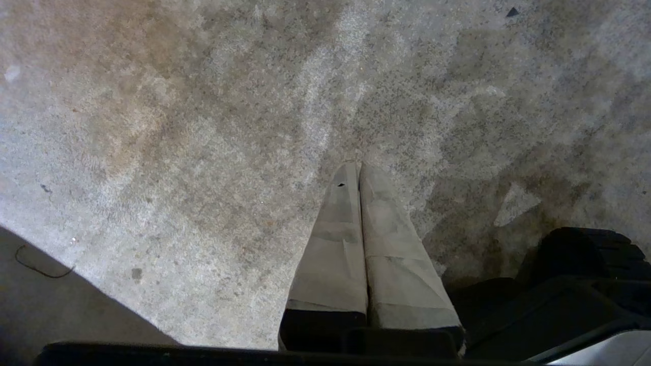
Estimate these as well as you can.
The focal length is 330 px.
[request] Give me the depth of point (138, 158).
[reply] 49.7 cm
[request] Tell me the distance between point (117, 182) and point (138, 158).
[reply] 5.4 cm
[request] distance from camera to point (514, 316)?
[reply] 32.8 cm
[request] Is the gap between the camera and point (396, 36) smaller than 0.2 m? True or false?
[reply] false
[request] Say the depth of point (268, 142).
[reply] 47.8 cm
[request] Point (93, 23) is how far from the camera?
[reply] 44.5 cm
